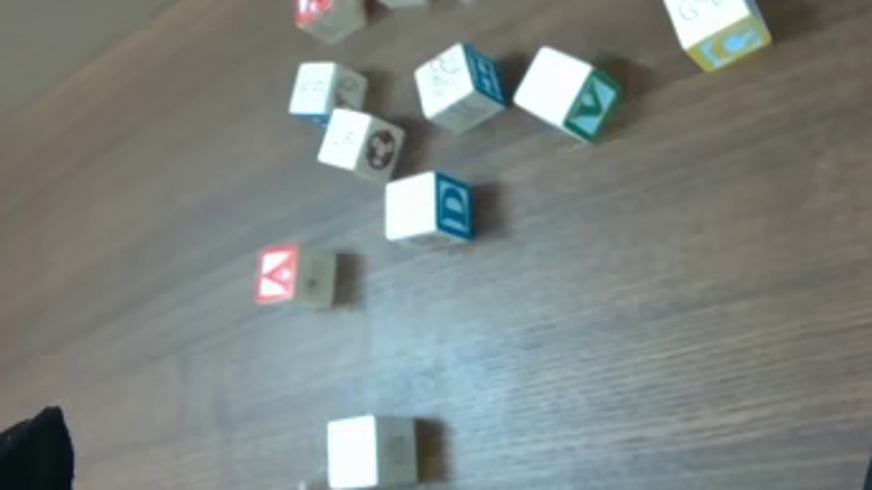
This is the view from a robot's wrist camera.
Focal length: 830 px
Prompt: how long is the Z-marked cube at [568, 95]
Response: approx. 42 millimeters

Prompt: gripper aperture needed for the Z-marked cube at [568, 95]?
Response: approx. 29 millimeters

